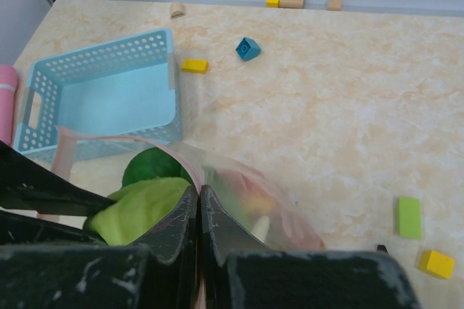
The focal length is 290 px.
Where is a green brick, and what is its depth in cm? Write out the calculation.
Position in the image: (409, 229)
Edges: (409, 197), (409, 237)
Span in the image = 237 - 197 = 40 px
Physical span ≈ 5.4 cm
Distance = focal length × physical span / span in the image = 290 × 5.4 / 40 = 39.1 cm
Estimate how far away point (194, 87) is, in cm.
56.9
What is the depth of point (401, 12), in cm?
54.7
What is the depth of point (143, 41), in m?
0.55
